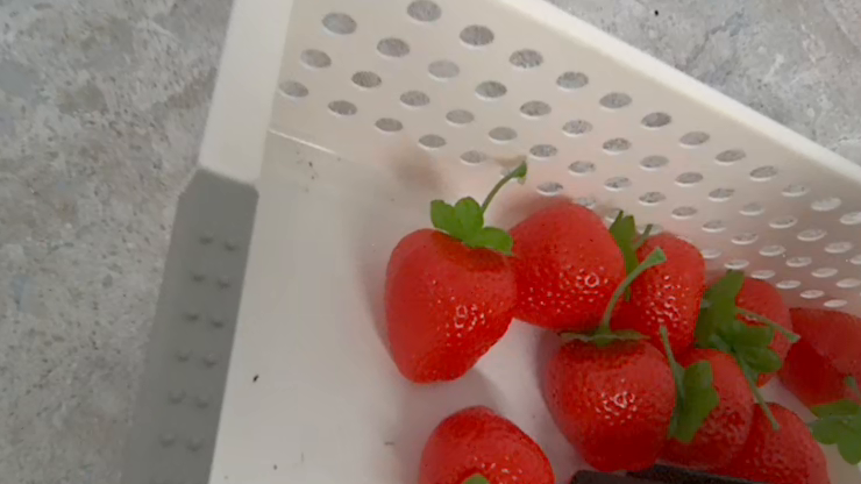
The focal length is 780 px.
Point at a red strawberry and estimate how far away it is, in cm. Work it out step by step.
Position in the image: (450, 275)
Opposite edges: (387, 266), (514, 276)
Apparent size = √((514 − 387)² + (276 − 266)²) = 127 px
True size ≈ 3.6 cm
Depth = focal length × true size / apparent size = 780 × 3.6 / 127 = 22.1 cm
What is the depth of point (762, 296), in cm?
27.9
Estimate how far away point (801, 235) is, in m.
0.267
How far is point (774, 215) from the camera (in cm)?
25.7
